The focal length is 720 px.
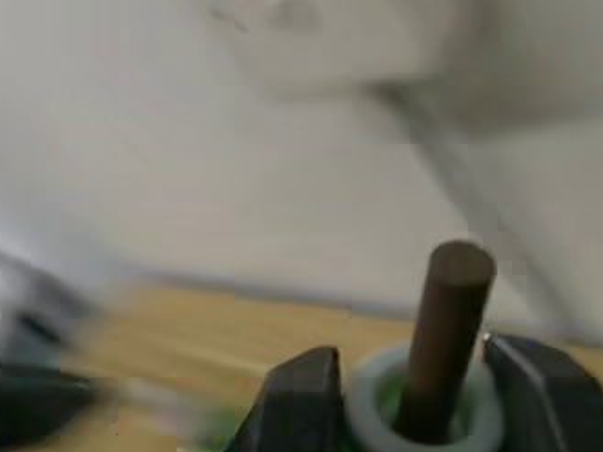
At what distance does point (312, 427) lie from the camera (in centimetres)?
7.4

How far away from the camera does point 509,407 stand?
0.268 ft

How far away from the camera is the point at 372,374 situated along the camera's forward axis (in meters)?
0.089

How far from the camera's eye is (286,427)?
7.4 cm

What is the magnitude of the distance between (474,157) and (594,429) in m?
0.234

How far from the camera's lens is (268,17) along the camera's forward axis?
0.814ft

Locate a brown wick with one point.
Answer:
[452, 334]

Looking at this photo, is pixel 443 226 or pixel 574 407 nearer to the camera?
pixel 574 407

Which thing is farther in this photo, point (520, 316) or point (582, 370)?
point (520, 316)

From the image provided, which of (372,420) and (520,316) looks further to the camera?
(520,316)

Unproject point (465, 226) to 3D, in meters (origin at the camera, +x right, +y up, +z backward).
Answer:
(0.080, -0.001, -0.347)

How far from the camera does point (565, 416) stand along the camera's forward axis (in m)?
0.072

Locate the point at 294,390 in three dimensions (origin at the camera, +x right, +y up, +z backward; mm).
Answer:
(-1, -19, -80)

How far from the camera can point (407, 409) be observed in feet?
0.275

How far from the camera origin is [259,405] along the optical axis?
3.07 inches

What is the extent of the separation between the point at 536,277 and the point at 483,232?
3.7 cm

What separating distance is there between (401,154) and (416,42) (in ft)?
0.341
